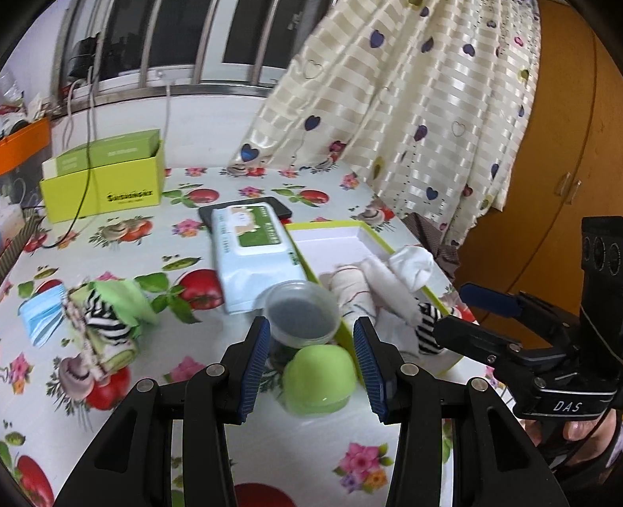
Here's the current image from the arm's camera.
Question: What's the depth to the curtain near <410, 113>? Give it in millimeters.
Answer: 542 mm

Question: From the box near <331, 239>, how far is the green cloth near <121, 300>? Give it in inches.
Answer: 12.9 in

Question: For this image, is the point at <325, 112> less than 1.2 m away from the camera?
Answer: Yep

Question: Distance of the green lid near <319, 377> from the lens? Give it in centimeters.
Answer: 16.0 cm

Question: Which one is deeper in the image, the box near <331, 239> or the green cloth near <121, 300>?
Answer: The box

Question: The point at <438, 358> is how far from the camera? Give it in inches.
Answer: 10.2 in

